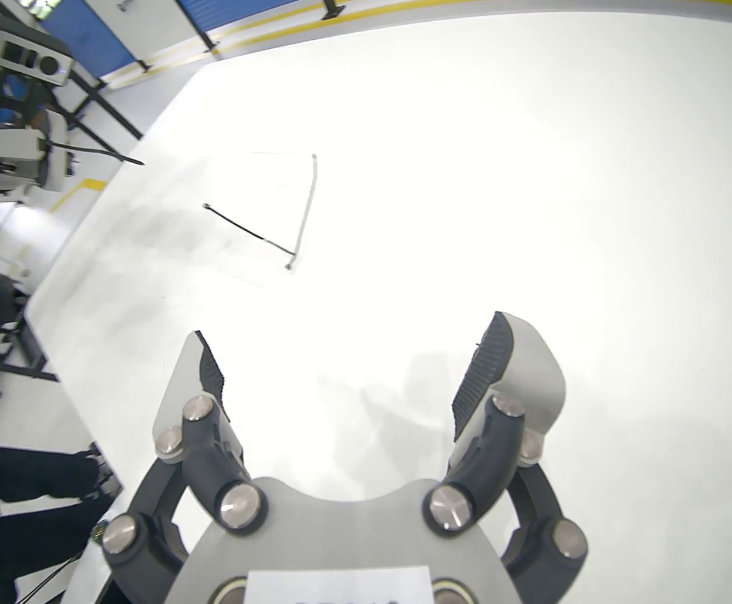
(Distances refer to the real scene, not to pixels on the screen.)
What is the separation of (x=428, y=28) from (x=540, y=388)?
45.4 cm

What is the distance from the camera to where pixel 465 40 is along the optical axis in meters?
0.307

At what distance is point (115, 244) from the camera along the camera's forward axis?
39.0 centimetres

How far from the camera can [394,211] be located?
0.838 feet

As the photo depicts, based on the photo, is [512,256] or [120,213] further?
[120,213]

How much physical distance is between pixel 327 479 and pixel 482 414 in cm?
14.2

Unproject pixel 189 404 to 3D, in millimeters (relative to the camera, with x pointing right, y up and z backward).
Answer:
(-51, -30, -84)

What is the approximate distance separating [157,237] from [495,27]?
0.488 metres

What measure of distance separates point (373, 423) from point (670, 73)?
373mm

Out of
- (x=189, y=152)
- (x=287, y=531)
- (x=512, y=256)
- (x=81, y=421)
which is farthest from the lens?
(x=189, y=152)

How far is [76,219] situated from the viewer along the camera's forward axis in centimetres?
135.1

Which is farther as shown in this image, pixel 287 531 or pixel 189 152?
pixel 189 152

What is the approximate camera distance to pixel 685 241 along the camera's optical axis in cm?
16.3

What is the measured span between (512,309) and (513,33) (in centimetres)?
32.4

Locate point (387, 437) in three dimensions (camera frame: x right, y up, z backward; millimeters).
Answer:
(14, -83, -182)

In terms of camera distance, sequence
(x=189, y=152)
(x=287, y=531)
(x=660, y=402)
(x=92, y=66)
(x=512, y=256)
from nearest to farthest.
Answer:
(x=287, y=531) < (x=660, y=402) < (x=512, y=256) < (x=189, y=152) < (x=92, y=66)

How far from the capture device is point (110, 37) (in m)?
1.458

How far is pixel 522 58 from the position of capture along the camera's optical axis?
0.271m

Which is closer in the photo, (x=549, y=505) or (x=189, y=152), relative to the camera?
(x=549, y=505)

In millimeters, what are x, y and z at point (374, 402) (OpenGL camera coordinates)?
(7, -65, -193)

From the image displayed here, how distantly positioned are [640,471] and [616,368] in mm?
51

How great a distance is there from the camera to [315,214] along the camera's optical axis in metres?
0.290

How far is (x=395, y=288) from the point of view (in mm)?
223
